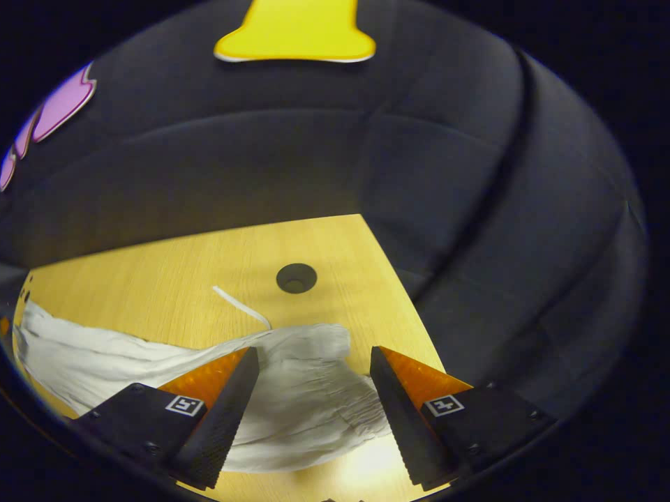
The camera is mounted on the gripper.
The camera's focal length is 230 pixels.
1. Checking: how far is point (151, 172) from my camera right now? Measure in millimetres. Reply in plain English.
From where the picture was taken, point (151, 172) is about 246 millimeters away.
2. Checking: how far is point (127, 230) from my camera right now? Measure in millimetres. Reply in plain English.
From where the picture was taken, point (127, 230) is about 305 millimeters away.
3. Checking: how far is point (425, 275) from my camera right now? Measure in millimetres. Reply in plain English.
From where the picture was taken, point (425, 275) is about 647 millimeters away.
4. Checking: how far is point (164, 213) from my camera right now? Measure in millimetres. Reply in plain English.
From where the picture was taken, point (164, 213) is about 323 millimeters away.
